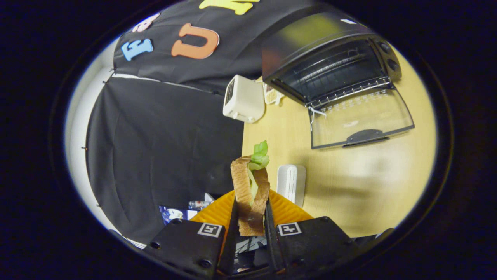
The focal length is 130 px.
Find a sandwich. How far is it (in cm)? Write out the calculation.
Pixel: (254, 193)
Endpoints: (234, 189), (270, 187)
Apparent size = √((270 − 234)² + (189 − 187)²) = 36 px
Physical size ≈ 3.3 cm
Depth = focal length × physical size / apparent size = 130 × 3.3 / 36 = 11.9 cm
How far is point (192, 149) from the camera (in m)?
0.870
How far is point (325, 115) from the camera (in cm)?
30.3
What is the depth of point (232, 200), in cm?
11.1
